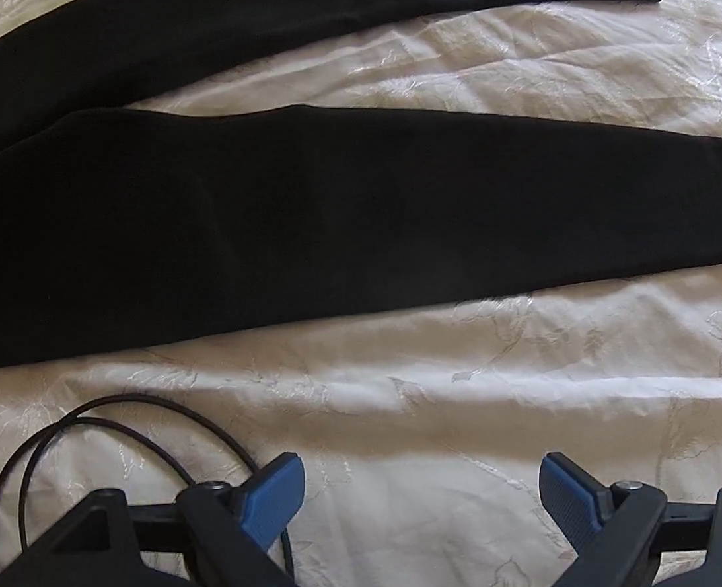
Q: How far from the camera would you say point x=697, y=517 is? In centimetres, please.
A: 7.2 cm
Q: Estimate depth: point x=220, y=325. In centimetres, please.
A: 25.2 cm
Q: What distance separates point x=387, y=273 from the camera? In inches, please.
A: 10.3 in
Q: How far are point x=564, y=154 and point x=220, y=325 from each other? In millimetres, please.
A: 227 mm
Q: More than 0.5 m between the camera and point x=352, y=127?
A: No
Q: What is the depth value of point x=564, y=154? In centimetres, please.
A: 28.1 cm
